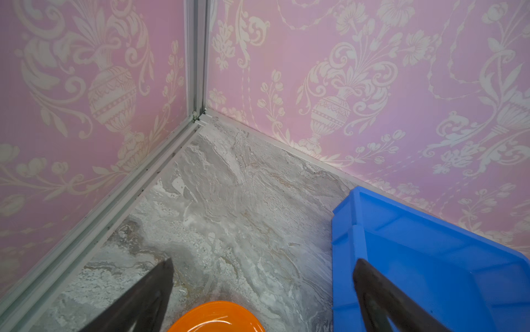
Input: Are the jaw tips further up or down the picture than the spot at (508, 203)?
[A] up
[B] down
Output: [B]
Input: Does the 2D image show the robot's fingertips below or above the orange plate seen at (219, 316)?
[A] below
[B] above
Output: [B]
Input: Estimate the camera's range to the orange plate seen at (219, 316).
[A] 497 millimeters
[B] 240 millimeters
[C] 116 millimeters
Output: [B]
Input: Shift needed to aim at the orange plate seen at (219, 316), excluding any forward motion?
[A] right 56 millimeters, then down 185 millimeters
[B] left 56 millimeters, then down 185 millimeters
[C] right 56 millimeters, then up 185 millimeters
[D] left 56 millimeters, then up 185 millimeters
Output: [B]
